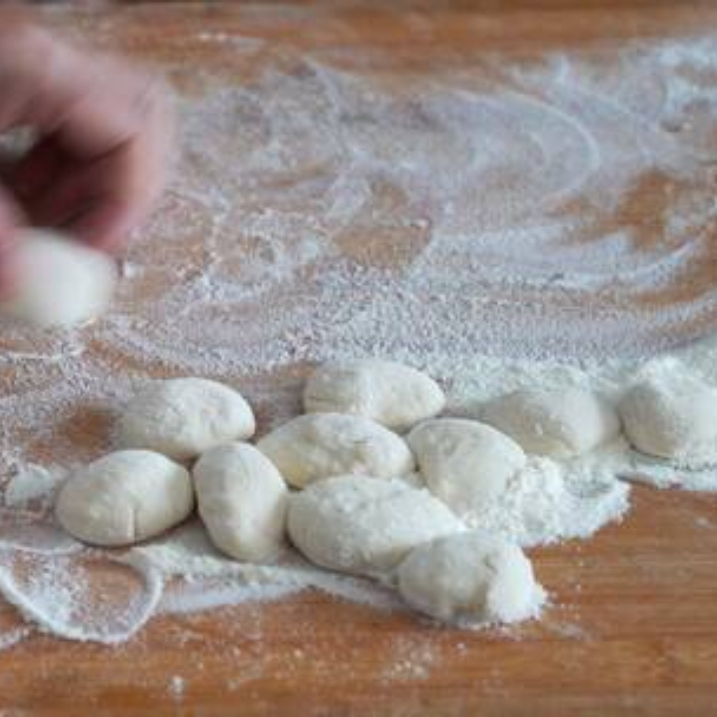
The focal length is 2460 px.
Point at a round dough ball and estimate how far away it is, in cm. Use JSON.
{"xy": [364, 522], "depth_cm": 61.3}
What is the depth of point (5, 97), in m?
0.66
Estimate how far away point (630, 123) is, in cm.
78.5
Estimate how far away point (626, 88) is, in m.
0.80
